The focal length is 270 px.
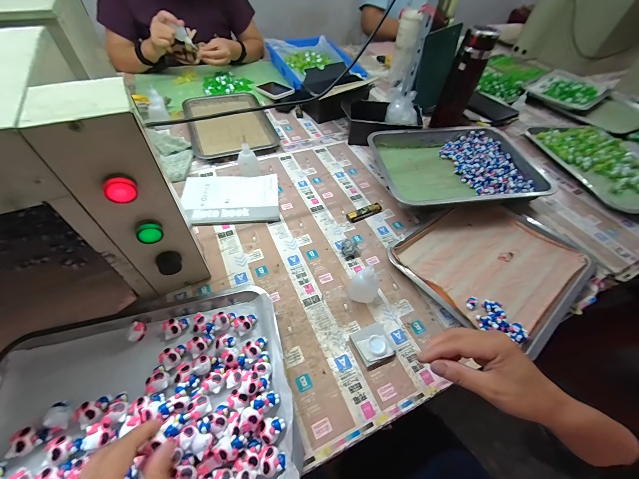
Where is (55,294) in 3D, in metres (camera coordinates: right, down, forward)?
(-0.390, 0.081, 0.400)

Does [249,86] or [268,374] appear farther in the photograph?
[249,86]

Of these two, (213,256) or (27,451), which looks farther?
(213,256)

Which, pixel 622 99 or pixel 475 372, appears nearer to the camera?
pixel 475 372

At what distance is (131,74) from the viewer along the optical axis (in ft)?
2.909

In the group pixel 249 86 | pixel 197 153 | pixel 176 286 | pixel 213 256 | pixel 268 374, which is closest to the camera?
pixel 268 374

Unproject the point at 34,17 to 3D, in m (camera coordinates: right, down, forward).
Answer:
(-0.426, -0.332, 0.405)

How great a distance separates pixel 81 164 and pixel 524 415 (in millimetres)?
479

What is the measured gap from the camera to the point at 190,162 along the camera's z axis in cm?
62.8

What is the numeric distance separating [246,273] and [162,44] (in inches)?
29.40

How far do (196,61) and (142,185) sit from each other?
88.4 cm

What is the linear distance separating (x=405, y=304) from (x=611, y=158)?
599mm

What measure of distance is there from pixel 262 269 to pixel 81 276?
0.899 feet

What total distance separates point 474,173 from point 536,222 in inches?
5.98

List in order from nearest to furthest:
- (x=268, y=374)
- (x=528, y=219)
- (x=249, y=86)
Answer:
(x=268, y=374)
(x=528, y=219)
(x=249, y=86)

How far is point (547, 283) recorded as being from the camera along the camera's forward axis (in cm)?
46.7

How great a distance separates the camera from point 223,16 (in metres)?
0.883

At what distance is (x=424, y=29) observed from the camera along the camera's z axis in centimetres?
58.6

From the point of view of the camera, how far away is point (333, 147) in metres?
0.702

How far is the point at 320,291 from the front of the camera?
451mm

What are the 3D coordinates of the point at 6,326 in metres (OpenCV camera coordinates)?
(-0.423, 0.117, 0.367)

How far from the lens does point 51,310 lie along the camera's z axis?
387 millimetres

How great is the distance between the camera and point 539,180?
546 mm
